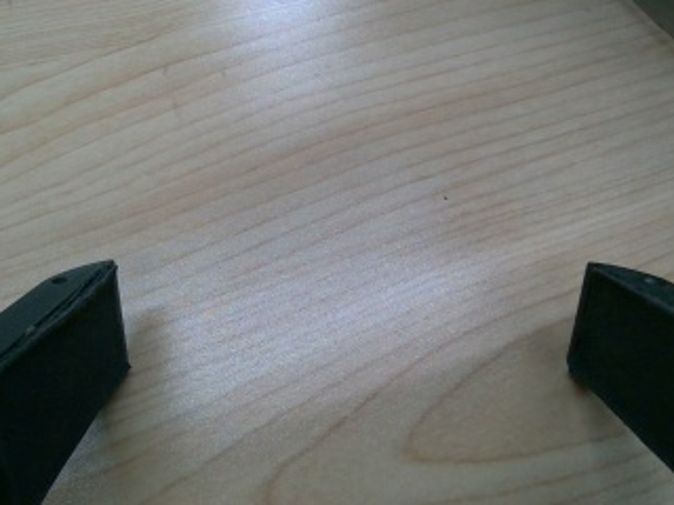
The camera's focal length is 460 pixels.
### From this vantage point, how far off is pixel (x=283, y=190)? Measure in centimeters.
It's roughly 11.4 cm from the lens.

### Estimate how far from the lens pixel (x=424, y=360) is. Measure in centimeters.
The depth is 9.8 cm.

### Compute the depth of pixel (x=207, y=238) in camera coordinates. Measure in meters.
Around 0.107 m.

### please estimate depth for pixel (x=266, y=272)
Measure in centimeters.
It's roughly 10.4 cm from the lens.

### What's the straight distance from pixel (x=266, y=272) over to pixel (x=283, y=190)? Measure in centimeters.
approx 2.3 cm

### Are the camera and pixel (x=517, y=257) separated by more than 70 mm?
yes

